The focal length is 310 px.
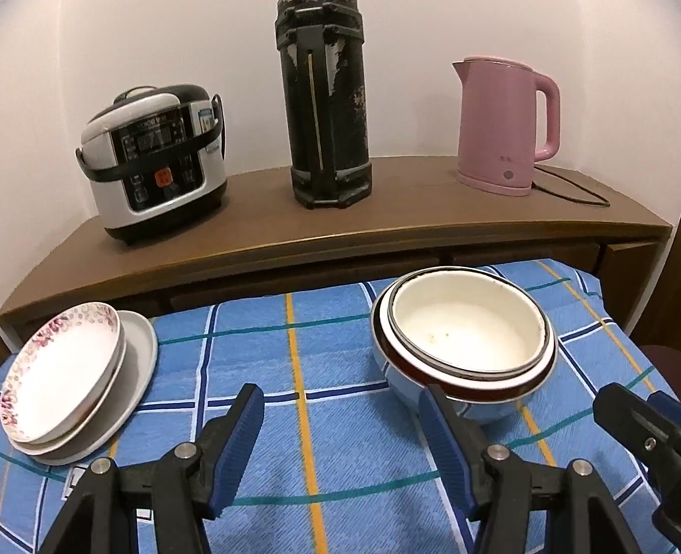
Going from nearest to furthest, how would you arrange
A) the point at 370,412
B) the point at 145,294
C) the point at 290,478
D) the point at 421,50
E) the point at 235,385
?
the point at 290,478, the point at 370,412, the point at 235,385, the point at 145,294, the point at 421,50

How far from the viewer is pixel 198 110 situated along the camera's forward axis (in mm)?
332

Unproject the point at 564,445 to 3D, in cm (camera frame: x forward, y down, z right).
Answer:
(14.9, 11.3, 15.9)

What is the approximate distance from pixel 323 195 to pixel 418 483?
13.11 inches

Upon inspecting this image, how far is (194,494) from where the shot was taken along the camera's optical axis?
5.6 cm

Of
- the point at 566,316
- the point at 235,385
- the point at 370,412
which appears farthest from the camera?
the point at 566,316

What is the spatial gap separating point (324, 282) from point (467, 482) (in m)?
0.294

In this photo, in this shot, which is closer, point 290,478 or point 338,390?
point 290,478

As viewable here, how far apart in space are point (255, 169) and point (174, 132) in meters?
0.333

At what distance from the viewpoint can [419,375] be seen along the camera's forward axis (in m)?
0.148

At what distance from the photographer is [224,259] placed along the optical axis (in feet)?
1.022

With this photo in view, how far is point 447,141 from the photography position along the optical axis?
2.206ft

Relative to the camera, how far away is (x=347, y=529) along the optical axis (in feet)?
0.422

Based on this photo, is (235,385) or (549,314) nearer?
(235,385)

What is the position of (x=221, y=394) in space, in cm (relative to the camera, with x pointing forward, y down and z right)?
(21.1, 8.8, -9.2)

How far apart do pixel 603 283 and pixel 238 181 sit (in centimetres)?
74.7

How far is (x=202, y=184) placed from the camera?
0.372 m

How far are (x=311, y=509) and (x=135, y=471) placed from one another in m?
0.120

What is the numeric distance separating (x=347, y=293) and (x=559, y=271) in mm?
276

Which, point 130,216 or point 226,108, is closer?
point 130,216

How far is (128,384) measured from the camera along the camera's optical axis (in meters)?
0.216

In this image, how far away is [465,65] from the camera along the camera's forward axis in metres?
0.377

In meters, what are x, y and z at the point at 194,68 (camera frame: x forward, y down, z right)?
(0.491, -0.453, -0.303)
